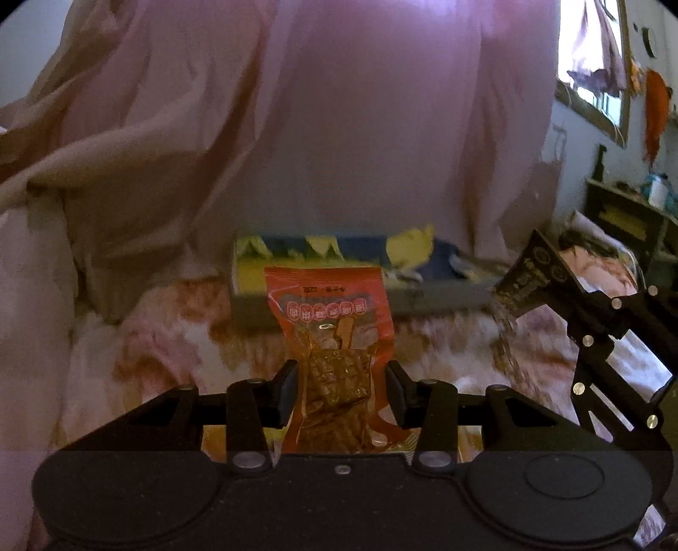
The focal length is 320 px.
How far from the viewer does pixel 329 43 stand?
442 millimetres

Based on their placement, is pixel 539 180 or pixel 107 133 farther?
pixel 539 180

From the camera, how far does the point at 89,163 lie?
0.727 feet

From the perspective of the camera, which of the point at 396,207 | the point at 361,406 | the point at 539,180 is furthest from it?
the point at 539,180

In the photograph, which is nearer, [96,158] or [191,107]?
[96,158]

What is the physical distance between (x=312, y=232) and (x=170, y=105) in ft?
1.075

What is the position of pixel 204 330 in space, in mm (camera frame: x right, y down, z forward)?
(-138, 38, 296)

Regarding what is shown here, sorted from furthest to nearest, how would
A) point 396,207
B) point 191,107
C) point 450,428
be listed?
point 396,207
point 191,107
point 450,428

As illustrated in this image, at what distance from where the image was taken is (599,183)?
0.833m

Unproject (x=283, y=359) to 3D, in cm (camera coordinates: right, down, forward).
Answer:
(-5.9, 6.7, 31.3)

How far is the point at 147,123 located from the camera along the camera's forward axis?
263 mm

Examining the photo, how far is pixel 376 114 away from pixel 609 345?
20.56 inches

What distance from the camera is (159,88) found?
12.84 inches

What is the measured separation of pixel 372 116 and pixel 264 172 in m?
0.217

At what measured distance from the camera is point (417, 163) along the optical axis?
579 mm

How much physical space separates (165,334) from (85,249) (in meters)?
0.168

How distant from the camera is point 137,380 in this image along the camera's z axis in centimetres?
25.9

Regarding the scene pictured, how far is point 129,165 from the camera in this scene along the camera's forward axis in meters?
0.264

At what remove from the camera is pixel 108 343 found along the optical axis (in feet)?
0.968

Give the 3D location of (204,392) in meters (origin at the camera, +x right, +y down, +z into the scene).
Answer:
(-0.134, 0.097, 0.277)

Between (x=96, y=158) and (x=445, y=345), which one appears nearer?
(x=96, y=158)

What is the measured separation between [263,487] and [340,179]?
548 mm

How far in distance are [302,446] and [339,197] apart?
0.493m
